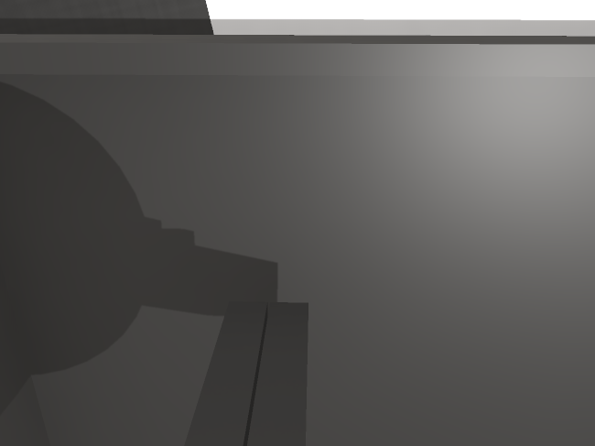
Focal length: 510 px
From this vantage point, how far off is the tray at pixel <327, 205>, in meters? about 0.136 m
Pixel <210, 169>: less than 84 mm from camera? no
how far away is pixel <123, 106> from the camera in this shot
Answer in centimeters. about 12.7 cm
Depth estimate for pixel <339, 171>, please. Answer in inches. about 5.2 in
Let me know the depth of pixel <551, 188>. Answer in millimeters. about 132 mm
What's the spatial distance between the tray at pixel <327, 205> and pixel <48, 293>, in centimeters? about 8.6 cm
